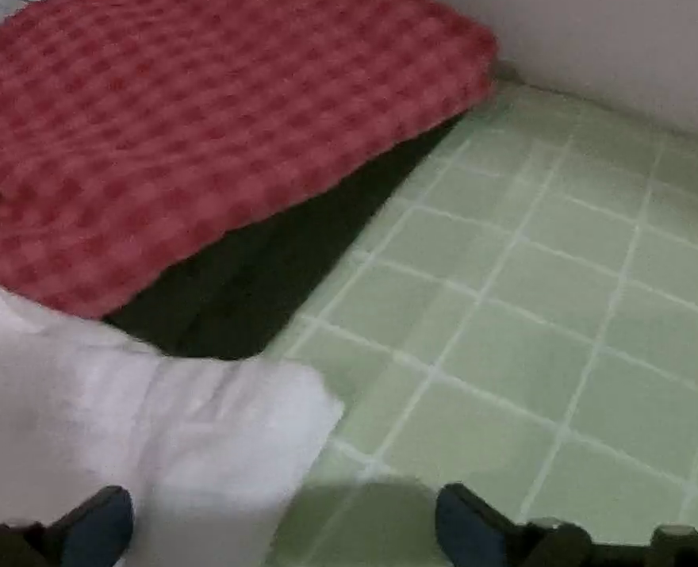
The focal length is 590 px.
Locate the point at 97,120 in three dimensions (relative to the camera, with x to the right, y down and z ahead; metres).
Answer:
(-0.101, -0.070, 0.220)

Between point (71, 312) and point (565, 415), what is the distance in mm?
171

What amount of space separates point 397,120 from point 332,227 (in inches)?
2.08

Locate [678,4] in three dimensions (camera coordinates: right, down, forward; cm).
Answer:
(16.4, -14.0, 23.4)

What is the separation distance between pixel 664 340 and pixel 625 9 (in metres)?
0.176

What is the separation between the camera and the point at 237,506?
0.155 meters

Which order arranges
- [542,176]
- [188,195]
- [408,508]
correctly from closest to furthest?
1. [408,508]
2. [188,195]
3. [542,176]

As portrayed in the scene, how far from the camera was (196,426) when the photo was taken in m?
0.176

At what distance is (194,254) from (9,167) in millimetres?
86

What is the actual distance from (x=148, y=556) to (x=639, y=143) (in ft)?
0.938

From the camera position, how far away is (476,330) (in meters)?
0.196

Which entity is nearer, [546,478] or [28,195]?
[546,478]

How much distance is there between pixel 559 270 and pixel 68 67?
9.02 inches

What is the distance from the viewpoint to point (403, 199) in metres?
0.249

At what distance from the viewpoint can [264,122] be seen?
224 millimetres

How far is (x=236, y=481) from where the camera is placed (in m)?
0.161

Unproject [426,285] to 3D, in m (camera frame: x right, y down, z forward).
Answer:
(0.028, 0.000, 0.212)

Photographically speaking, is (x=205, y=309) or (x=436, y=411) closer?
(x=436, y=411)

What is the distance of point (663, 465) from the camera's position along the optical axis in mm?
152

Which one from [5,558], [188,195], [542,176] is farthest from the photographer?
[542,176]

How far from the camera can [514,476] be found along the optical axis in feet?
0.510

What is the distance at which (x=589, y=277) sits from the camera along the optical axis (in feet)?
0.685
